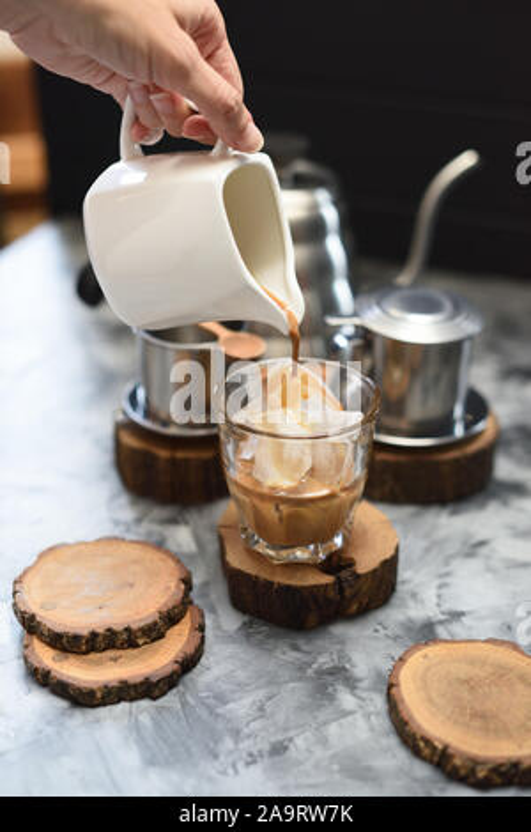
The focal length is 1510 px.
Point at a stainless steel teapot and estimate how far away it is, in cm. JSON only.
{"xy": [315, 234], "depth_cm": 95.7}
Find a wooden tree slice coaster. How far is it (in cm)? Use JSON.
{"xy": [310, 581], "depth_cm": 73.8}
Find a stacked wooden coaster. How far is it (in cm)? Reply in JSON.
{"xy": [108, 620], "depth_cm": 71.2}
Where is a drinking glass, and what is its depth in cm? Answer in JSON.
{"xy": [298, 454], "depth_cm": 72.4}
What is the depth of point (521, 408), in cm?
95.0
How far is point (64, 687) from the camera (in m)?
0.69
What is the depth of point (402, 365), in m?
0.84
